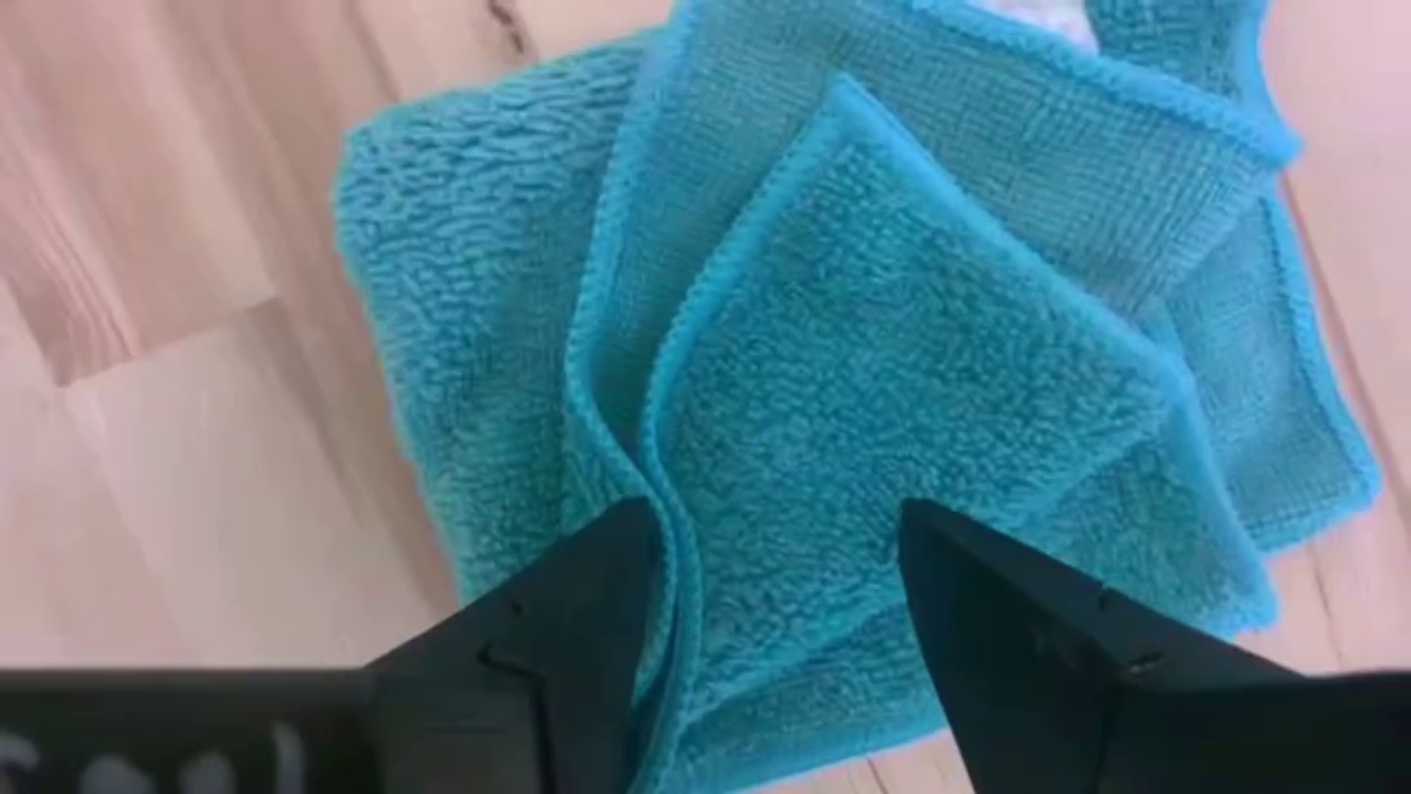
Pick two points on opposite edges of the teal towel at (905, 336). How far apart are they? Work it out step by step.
True size ≈ 16.4 cm
Opposite edges: (422, 489), (1288, 215)
Size in the image = √((1288 - 422)² + (489 - 215)²) = 908 px
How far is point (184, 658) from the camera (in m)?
0.133
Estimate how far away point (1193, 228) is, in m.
0.117
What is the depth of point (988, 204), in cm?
11.9
